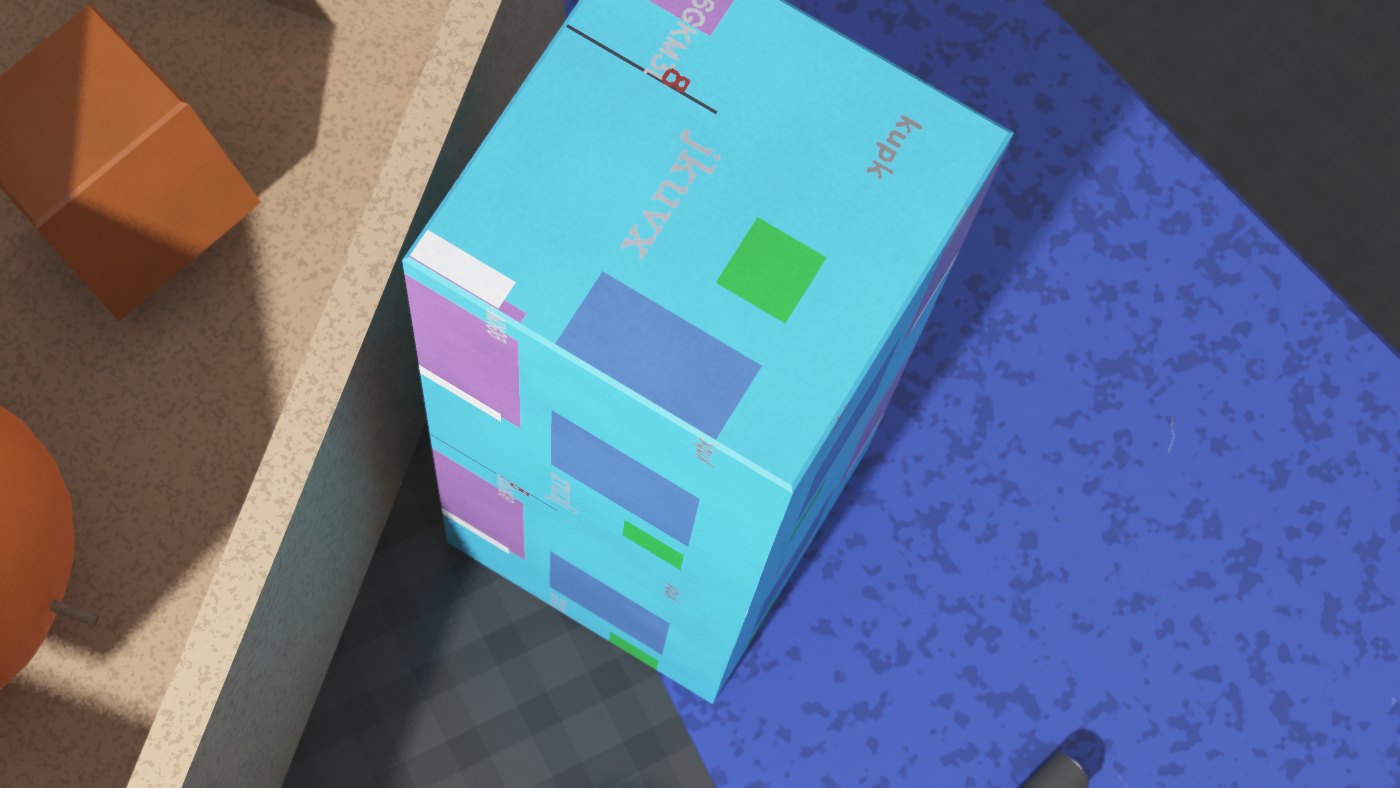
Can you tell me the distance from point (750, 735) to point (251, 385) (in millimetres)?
143

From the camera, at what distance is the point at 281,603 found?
504 mm

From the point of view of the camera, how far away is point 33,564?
54.2 centimetres

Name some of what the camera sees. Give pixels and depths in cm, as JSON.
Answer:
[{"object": "block", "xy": [112, 162], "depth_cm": 56.3}]

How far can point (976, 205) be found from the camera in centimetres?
44.4

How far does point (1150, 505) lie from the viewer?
61.8cm

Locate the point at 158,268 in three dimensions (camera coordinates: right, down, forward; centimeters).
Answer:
(-12.3, -2.9, 59.2)

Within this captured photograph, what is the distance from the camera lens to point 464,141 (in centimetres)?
52.9

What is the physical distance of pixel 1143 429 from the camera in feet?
2.04

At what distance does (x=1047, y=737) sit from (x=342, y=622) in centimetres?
16.5

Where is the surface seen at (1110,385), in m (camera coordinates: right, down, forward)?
(0.099, -0.002, 0.626)

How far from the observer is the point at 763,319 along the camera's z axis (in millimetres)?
412

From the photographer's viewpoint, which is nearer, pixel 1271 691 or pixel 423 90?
pixel 423 90

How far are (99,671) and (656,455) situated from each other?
21.1cm

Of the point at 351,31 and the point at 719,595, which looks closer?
the point at 719,595

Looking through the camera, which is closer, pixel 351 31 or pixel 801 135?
pixel 801 135

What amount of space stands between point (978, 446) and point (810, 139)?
211 millimetres

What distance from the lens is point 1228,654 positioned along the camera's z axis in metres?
0.61
